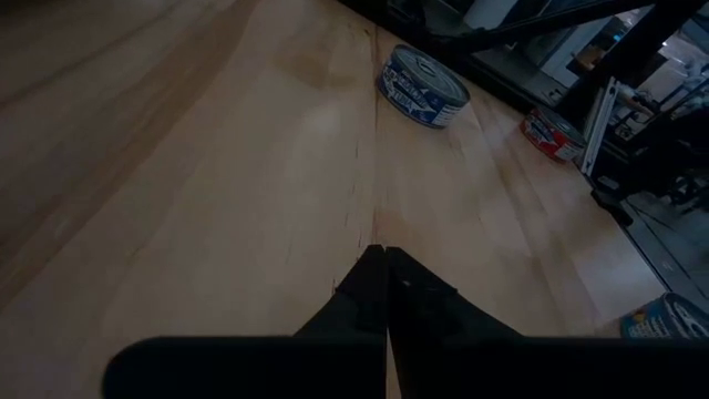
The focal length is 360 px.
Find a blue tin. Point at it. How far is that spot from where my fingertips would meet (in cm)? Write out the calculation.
Where the fingertips would meet: pixel (390, 265), depth ≈ 11.0 cm
Blue tin: pixel (424, 85), depth ≈ 30.1 cm
Forward = object depth − fingertip depth = 30.1 − 11.0 = 19.1 cm
Right of the fingertips ≈ 4.7 cm
Down from the fingertips ≈ -11.7 cm
Distance = √(forward² + right² + down²) = √(19.1² + 4.7² + (-11.7)²) = 22.9 cm
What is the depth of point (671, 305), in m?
0.245
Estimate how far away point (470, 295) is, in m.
0.195
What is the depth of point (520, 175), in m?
0.366
